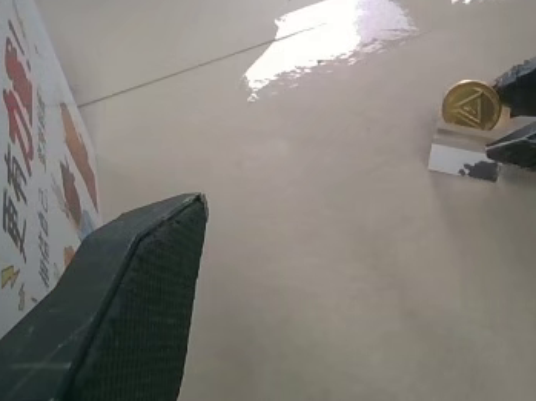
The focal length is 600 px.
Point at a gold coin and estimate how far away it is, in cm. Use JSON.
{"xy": [470, 106], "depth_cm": 26.7}
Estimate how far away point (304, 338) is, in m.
0.202
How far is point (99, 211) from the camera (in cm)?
24.1
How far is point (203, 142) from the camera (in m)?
0.273
